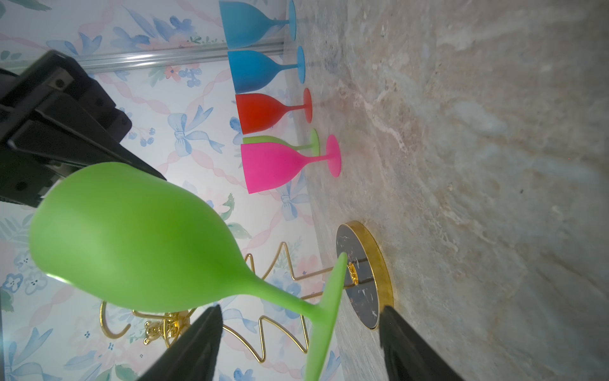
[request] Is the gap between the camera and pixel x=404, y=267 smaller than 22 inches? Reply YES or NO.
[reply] YES.
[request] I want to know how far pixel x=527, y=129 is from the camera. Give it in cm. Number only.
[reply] 11.2
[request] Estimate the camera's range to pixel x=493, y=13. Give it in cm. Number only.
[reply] 11.7
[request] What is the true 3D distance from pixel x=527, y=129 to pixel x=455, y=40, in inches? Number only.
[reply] 2.8
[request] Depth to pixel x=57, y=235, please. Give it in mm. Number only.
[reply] 112
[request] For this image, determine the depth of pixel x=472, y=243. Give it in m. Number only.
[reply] 0.153
